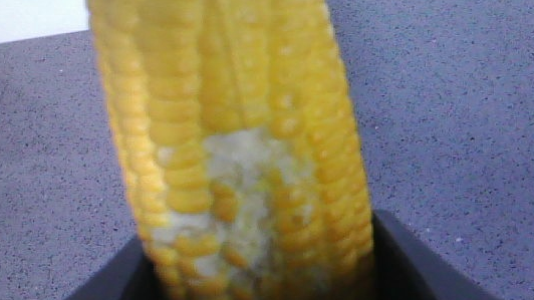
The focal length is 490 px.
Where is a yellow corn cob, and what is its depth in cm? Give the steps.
Location: (228, 113)
Edge pixels: (121, 167), (354, 118)
Apparent size = sqrt((354 - 121)^2 + (167 - 118)^2) = 238 px
Real size ≈ 4.6 cm
Depth = focal length * real size / apparent size = 490 * 4.6 / 238 = 9.5 cm
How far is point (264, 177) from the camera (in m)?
0.090
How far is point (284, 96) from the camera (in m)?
0.088
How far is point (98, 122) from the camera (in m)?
0.495
